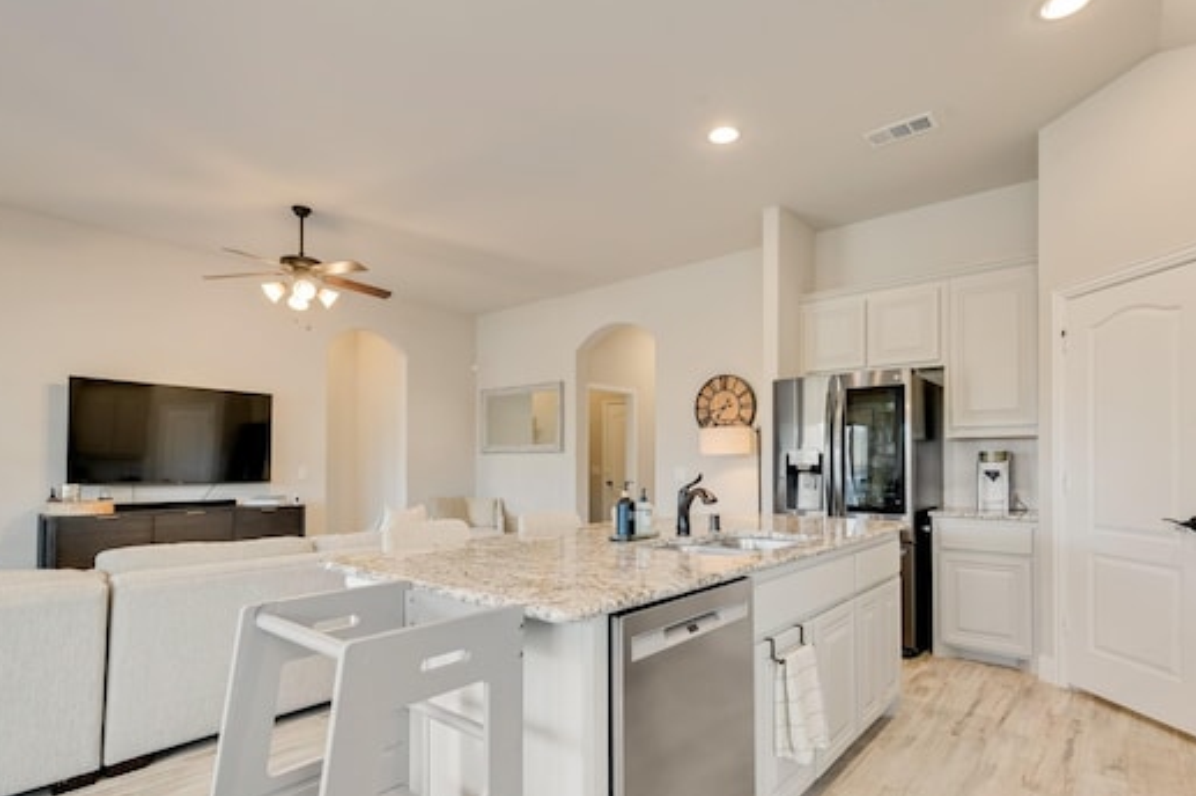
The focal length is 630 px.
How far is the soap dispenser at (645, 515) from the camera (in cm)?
255.1
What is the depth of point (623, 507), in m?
2.445
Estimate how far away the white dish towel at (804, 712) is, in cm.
195.2
